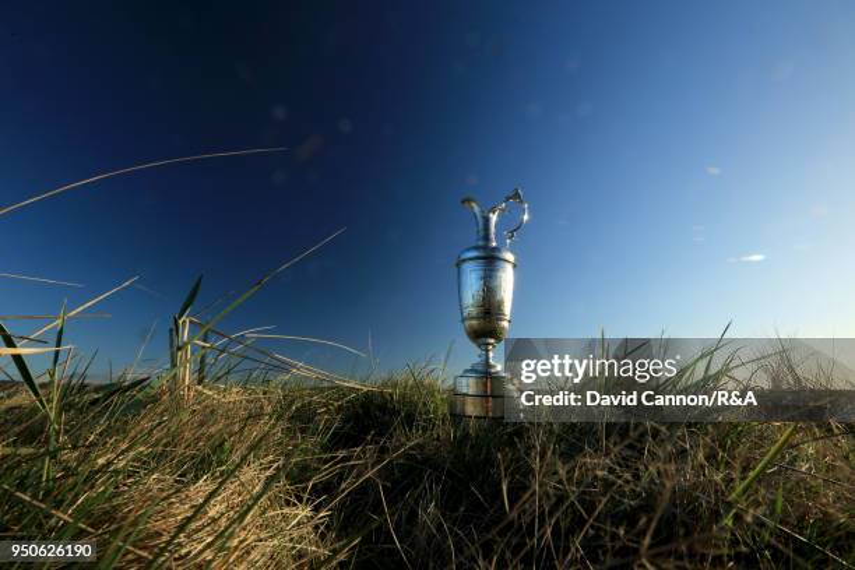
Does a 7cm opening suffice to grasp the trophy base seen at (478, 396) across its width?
No.
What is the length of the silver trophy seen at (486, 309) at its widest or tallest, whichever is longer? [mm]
Approximately 485mm.
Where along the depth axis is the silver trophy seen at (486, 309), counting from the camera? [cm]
Approximately 141.0cm.
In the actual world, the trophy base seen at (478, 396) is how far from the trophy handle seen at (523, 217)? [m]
Approximately 0.465m.
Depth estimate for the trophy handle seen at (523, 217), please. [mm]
Approximately 1507mm.
